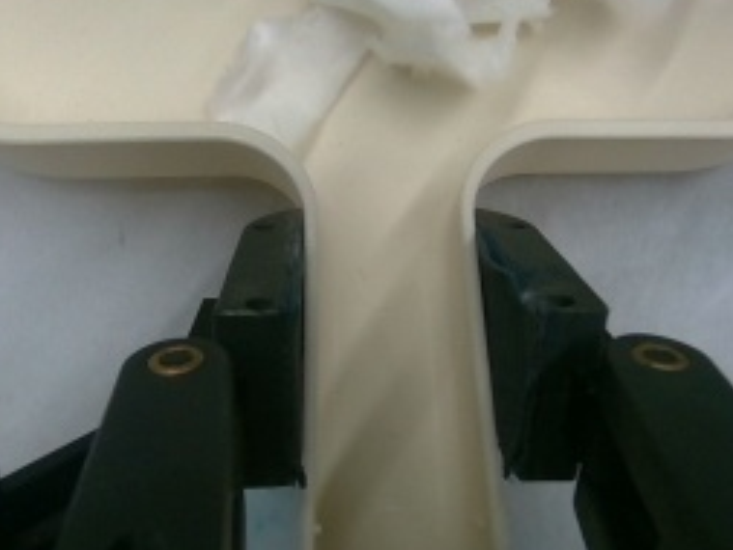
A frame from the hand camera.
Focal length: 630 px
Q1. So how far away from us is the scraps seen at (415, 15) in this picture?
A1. 10.9 cm.

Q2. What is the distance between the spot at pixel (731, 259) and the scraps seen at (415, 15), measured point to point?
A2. I get 7.4 cm.

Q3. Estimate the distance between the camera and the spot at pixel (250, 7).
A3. Approximately 12.0 cm.

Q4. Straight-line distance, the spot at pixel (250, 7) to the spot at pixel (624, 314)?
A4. Roughly 9.0 cm.

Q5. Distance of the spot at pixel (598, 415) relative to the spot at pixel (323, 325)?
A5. Approximately 4.4 cm.

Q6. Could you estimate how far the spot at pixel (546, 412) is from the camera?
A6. That's 7.7 cm.

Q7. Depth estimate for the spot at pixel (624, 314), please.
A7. Its depth is about 11.7 cm.

